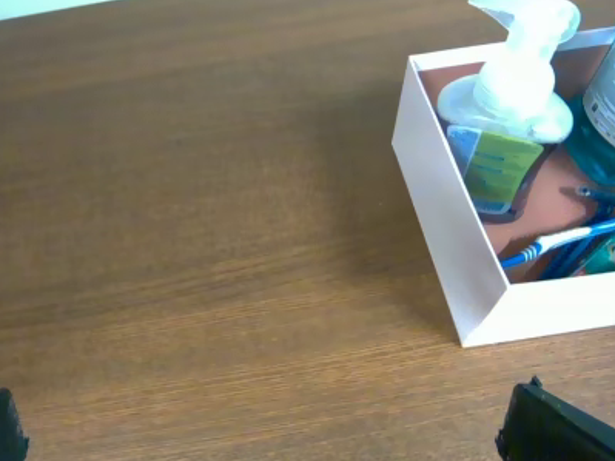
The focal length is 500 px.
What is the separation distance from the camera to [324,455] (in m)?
0.31

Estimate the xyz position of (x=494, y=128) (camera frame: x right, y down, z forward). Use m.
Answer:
(0.115, -0.063, 0.321)

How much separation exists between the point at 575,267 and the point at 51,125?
46.6 cm

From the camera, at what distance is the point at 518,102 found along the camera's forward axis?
307 millimetres

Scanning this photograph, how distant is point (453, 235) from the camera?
0.34 m

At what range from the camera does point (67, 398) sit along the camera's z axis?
325mm

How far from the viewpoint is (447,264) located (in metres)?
0.35

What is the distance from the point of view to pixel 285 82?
19.50 inches

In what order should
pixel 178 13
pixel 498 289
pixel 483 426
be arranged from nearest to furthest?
pixel 498 289 → pixel 483 426 → pixel 178 13

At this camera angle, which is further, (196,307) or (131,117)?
(131,117)

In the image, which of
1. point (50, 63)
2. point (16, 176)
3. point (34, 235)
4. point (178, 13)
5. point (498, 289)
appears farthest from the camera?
point (178, 13)

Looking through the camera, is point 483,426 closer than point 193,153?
Yes

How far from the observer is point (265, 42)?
53.1 cm

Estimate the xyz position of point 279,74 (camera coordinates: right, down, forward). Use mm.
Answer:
(-29, -155, 501)

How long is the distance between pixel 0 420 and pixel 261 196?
34.1 cm

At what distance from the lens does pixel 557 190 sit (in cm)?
41.7

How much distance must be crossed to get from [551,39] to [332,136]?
206mm

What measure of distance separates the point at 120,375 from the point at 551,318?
28.1cm

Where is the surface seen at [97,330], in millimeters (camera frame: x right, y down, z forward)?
(-153, 73, 352)

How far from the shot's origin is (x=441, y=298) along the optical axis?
0.37 m

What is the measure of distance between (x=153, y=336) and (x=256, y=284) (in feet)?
0.28

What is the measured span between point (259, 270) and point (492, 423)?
18.6 centimetres

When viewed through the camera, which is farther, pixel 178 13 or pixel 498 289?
pixel 178 13
